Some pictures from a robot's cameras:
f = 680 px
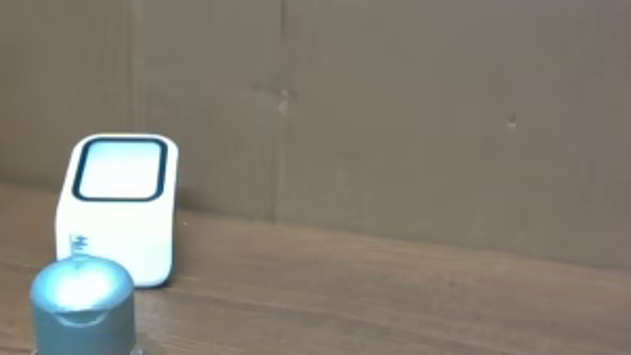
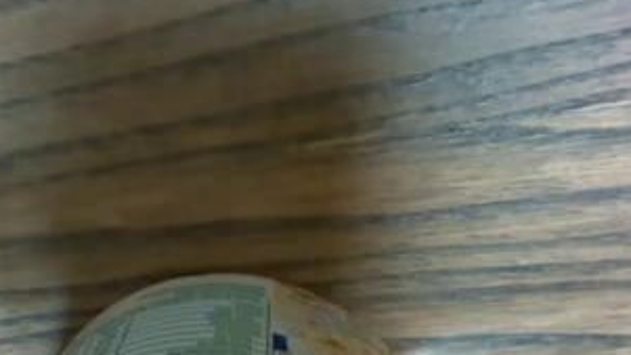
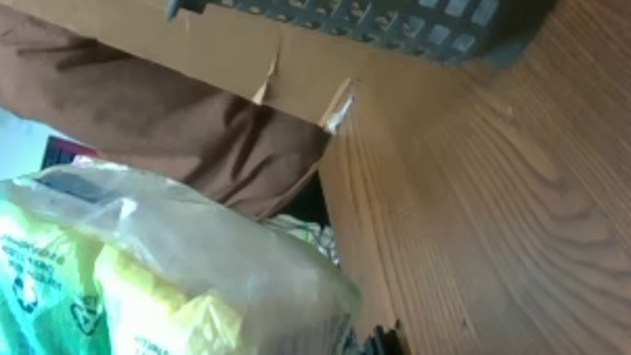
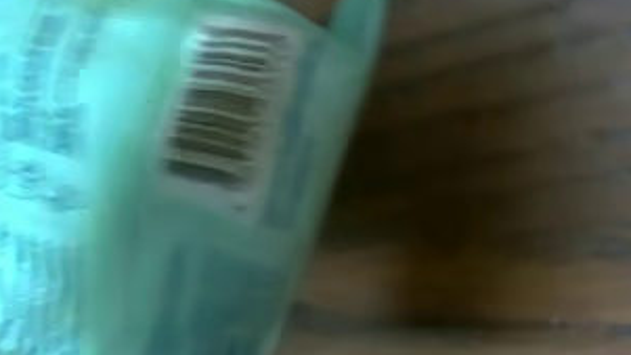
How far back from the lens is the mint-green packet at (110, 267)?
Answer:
4.2 inches
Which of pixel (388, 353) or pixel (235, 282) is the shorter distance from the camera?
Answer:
Pixel (235, 282)
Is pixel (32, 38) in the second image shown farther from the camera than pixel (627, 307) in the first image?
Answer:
No
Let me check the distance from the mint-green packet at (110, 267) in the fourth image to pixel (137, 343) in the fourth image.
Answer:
0.5 inches
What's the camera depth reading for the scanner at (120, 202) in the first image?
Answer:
20.0 inches
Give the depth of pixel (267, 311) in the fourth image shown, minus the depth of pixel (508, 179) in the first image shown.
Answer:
-19.8 inches
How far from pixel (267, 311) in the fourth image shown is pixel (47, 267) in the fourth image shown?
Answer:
1.5 inches
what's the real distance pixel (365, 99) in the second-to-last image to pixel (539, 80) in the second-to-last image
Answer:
14.0 inches
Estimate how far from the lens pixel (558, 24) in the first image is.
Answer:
22.1 inches
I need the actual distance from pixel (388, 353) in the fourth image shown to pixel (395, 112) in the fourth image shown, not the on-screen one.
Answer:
1.7 inches
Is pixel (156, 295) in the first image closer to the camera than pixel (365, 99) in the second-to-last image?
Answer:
Yes
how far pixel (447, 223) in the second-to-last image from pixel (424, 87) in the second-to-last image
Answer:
7.5 inches
